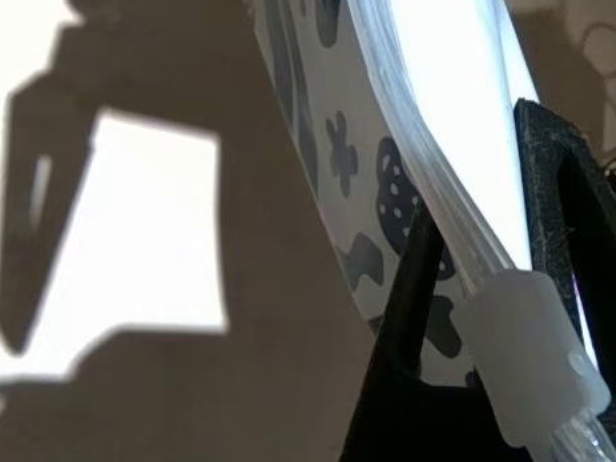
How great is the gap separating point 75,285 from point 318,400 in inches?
3.20

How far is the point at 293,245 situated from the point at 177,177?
0.043 metres

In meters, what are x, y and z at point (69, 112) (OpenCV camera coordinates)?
(-0.074, -0.038, 0.280)

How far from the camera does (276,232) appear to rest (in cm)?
28.5

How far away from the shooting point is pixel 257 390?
27.5 cm

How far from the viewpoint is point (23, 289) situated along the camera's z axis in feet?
0.880

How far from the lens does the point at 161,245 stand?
27.8cm

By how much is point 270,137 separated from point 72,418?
0.340 feet

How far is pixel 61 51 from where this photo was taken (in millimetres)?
283

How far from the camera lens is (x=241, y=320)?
0.278 m

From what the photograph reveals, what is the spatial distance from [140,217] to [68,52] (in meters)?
0.058

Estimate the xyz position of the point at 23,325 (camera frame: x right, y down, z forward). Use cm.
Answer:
(-8.1, 2.6, 26.7)

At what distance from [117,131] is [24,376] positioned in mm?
77

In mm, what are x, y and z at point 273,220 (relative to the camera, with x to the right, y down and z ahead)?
(-11, -4, 286)

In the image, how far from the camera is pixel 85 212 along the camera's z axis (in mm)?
275

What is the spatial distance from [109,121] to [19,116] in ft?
0.086

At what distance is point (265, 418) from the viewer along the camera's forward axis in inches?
10.76

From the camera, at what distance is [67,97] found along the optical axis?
281 millimetres
